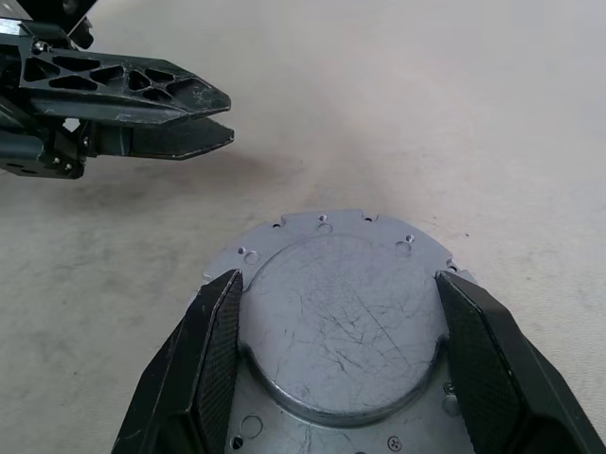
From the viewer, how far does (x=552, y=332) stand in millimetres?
131

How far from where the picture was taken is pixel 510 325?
0.075 meters

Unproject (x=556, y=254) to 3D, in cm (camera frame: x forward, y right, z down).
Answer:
(15.5, 10.8, 1.1)

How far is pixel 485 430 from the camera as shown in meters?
0.072

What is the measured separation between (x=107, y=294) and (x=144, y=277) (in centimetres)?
1.6

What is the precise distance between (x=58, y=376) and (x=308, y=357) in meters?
0.099

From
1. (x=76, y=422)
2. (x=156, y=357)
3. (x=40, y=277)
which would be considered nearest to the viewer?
(x=156, y=357)

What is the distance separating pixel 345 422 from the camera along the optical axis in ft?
0.270

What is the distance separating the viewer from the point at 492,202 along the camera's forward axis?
17.9cm

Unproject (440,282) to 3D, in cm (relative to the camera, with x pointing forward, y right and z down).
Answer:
(10.1, 3.9, 1.5)

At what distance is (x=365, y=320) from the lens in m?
0.096

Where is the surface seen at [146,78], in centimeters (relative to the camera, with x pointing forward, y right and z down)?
(13.8, -5.6, -5.6)

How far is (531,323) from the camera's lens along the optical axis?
0.439 feet

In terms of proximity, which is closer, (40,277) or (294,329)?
(294,329)

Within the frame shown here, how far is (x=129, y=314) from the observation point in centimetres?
14.8

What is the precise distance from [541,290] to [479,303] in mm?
81

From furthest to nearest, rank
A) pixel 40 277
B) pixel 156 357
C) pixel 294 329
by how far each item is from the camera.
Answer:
pixel 40 277
pixel 294 329
pixel 156 357

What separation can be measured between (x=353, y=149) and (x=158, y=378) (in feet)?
0.575

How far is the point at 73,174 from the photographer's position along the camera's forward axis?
169 mm

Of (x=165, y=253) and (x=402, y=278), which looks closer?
(x=402, y=278)

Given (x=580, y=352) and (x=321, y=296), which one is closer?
(x=321, y=296)

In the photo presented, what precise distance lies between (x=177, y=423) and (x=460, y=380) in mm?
61

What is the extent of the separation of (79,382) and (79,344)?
1.6 centimetres
